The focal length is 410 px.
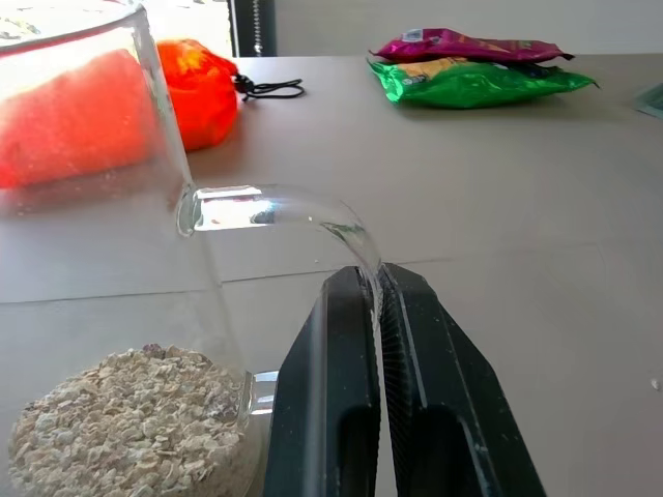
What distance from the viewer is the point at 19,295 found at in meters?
0.186

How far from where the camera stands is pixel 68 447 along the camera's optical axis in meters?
0.114

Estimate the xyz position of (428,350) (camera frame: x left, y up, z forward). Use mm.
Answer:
(-15, -16, 65)

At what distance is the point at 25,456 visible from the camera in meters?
0.116

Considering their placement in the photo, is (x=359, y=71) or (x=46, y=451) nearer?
(x=46, y=451)

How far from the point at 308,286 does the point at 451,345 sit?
137 millimetres

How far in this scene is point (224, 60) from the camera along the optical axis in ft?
1.062

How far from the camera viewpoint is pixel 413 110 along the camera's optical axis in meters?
0.383

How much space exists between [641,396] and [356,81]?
38.4 centimetres

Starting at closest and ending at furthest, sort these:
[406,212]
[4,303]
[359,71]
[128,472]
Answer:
[128,472] → [4,303] → [406,212] → [359,71]

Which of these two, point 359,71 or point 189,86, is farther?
point 359,71

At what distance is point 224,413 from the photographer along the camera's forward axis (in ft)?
0.419

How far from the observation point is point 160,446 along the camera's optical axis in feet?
0.377

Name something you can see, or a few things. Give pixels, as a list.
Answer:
- glass mug [97, 259]

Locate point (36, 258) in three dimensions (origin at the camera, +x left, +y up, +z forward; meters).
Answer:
(0.150, -0.005, 0.203)

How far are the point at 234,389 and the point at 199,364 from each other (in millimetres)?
15

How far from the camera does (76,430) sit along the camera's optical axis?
11.9 cm

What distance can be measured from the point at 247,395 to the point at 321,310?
8.1 cm
